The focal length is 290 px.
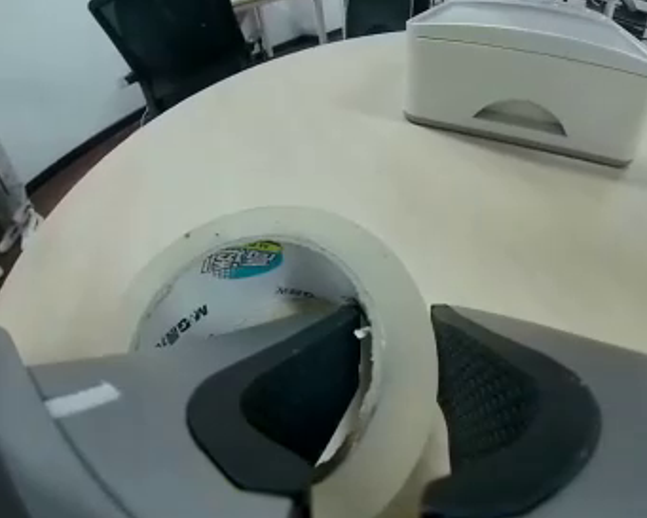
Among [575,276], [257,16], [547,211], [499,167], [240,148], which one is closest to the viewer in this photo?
[575,276]

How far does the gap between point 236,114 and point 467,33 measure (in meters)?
0.245

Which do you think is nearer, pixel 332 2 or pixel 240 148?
pixel 240 148

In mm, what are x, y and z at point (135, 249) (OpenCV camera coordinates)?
(-132, 0, 197)

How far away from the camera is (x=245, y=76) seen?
13.91 inches

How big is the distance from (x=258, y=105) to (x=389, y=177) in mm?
191

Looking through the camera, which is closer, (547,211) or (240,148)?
(547,211)

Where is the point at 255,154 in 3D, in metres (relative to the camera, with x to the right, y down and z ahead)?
(-0.060, -0.084, 0.231)

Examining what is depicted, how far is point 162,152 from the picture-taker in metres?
0.267

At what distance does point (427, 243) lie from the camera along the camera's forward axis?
151 mm

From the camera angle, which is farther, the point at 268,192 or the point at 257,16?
the point at 257,16

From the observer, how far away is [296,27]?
8.522 ft

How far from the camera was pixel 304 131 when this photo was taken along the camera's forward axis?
0.776 feet

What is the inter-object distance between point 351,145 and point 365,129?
24 mm

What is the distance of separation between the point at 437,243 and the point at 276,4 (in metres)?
3.403

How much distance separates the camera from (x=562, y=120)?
135 mm

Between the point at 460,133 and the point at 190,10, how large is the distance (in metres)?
0.991

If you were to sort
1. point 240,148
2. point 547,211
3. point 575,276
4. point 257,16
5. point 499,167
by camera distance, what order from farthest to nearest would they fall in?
point 257,16 → point 240,148 → point 499,167 → point 547,211 → point 575,276

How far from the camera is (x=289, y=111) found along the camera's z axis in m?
0.264

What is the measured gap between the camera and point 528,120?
15.4cm

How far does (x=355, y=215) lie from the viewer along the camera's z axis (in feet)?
0.568

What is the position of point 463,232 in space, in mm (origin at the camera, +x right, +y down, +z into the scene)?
(78, -12, 149)

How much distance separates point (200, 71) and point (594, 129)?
1.149 meters
